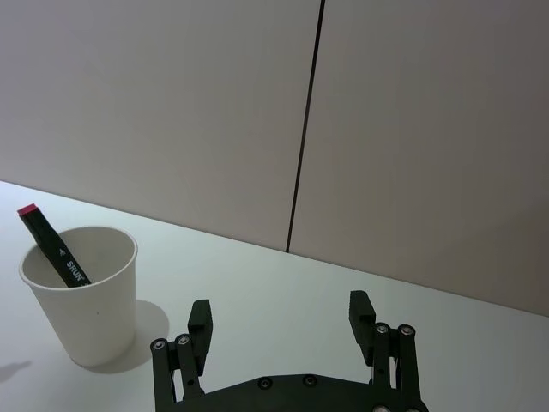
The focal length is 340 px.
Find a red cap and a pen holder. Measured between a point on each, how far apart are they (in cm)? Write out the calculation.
Red cap: pixel (28, 209), depth ≈ 27.9 cm
Pen holder: pixel (83, 292), depth ≈ 25.5 cm
Difference in the image plane ≈ 8.6 cm
Depth difference = 27.9 - 25.5 = 2.4 cm
Total distance = √(difference in the image plane² + depth difference²) = √(8.6² + 2.4²) = 8.9 cm
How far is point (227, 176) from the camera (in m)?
0.471
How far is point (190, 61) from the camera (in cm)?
40.9
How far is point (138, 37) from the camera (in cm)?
41.2
